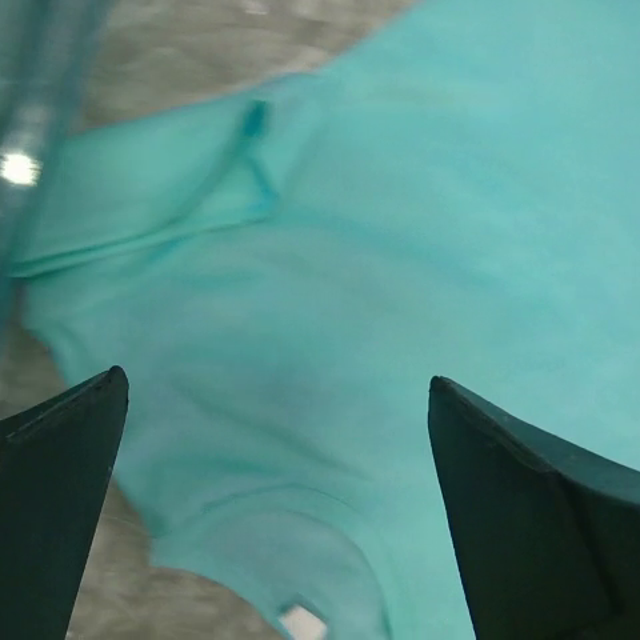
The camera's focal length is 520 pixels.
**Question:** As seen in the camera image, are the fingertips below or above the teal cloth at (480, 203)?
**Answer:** below

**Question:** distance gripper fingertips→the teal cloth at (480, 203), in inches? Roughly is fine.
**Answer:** 8

